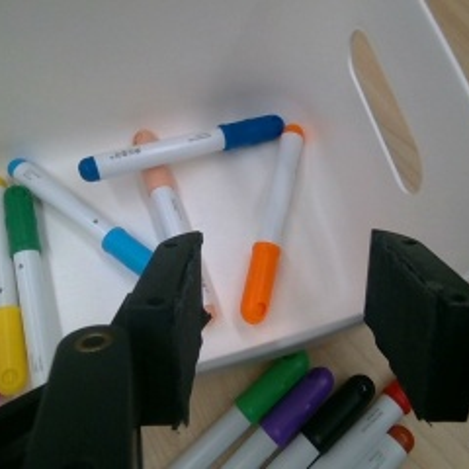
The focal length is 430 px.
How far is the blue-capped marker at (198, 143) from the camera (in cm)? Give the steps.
Actual span ≈ 13.3 cm
Opposite edges: (78, 170), (284, 125)
Apparent span = √((284 − 78)² + (170 − 125)²) = 211 px
Depth = focal length × actual span ÷ apparent span = 430 × 13.3 ÷ 211 = 27.1 cm
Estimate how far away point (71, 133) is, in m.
0.27
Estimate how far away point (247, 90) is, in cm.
27.8
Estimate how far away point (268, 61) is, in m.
0.26
